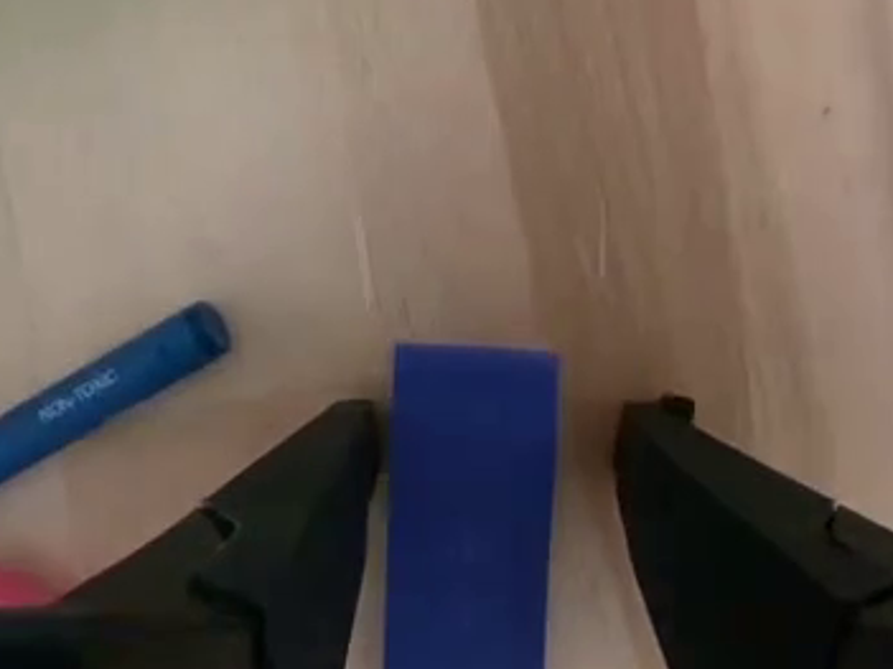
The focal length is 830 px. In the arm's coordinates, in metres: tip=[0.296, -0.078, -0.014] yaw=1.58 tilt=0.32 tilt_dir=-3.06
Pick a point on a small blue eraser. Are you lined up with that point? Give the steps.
Small blue eraser: pixel (477, 393)
Where the gripper would land: (508, 430)
Gap right in the image: about -0.004 m
Gap up in the image: about 0.006 m
Image right, in the arm's axes = (cos(yaw), sin(yaw)) = (cos(1.58), sin(1.58)) = (-0.009, 1.000)
Image up, in the arm's axes = (-sin(yaw), cos(yaw)) = (-1.000, -0.009)
Move = gap right * image right + gap up * image up = -0.004 * (-0.009, 1.000) + 0.006 * (-1.000, -0.009) = (-0.006, -0.004) m
New position = tip + move = (0.296, -0.078) + (-0.006, -0.004) = (0.290, -0.082) m
Length of the move = sqrt((-0.006)^2 + (-0.004)^2) = 0.007 m
Lined up (within 0.02 m)? 0.007 < 0.02, so yes
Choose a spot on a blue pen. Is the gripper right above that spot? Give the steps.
Blue pen: pixel (184, 342)
Where the gripper would land: (508, 430)
Gap right in the image: about -0.041 m
Gap up in the image: about 0.012 m
Image right, in the arm's axes = (cos(yaw), sin(yaw)) = (cos(1.58), sin(1.58)) = (-0.009, 1.000)
Image up, in the arm's axes = (-sin(yaw), cos(yaw)) = (-1.000, -0.009)
Move = gap right * image right + gap up * image up = -0.041 * (-0.009, 1.000) + 0.012 * (-1.000, -0.009) = (-0.012, -0.041) m
New position = tip + move = (0.296, -0.078) + (-0.012, -0.041) = (0.284, -0.119) m
Length of the move = sqrt((-0.012)^2 + (-0.041)^2) = 0.043 m
Lined up (within 0.02 m)? 0.043 >= 0.02, so no
